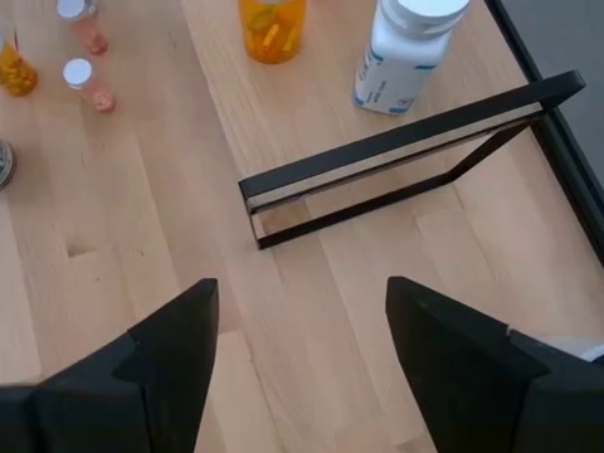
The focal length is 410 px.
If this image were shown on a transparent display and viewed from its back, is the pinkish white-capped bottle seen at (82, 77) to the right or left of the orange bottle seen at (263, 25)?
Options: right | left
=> right
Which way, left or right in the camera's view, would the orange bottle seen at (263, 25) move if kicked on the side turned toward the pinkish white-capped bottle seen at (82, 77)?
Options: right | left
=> right
